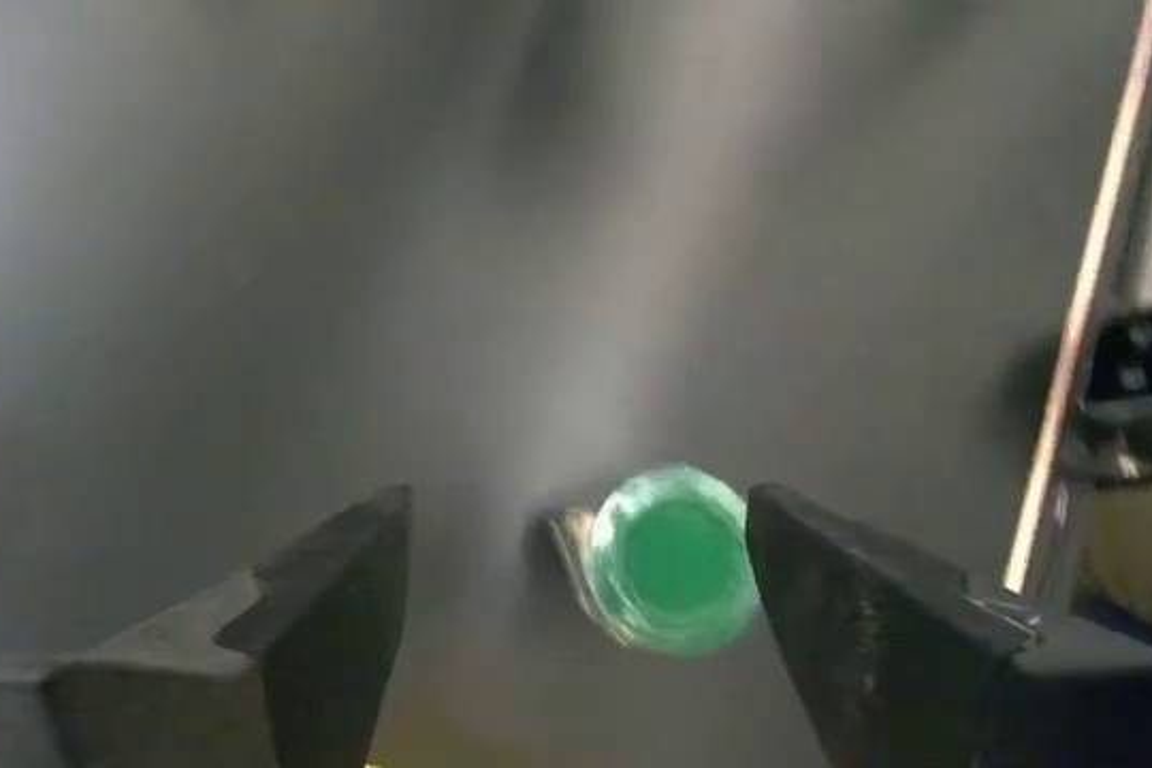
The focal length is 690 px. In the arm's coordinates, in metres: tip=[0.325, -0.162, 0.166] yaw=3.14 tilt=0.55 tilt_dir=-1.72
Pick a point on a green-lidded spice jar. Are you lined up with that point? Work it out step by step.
Green-lidded spice jar: at (653, 547)
Spot straight below the gripper: (511, 522)
Gap right in the picture ≈ 0.028 m
Gap up in the picture ≈ -0.007 m
Picture right, in the arm's axes = (cos(yaw), sin(yaw)) = (cos(3.14), sin(3.14)) = (-1.000, 0.002)
Picture up, in the arm's axes = (-sin(yaw), cos(yaw)) = (-0.002, -1.000)
Move = gap right × picture right + gap up × picture up = 0.028 × (-1.000, 0.002) + (-0.007) × (-0.002, -1.000) = (-0.028, 0.007) m
Goal = tip + move = (0.325, -0.162) + (-0.028, 0.007) = (0.297, -0.155) m
Length of the move = √((-0.028)² + 0.007²) = 0.029 m
Lined up (within 0.02 m)? 0.029 ≥ 0.02, so no
